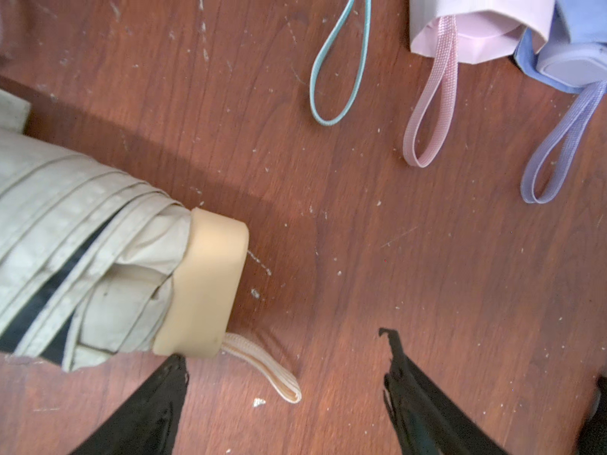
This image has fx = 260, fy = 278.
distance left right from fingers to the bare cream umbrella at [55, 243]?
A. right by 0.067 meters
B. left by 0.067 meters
B. left by 0.067 meters
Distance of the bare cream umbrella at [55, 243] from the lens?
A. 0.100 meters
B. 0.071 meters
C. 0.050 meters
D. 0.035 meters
B. 0.071 meters
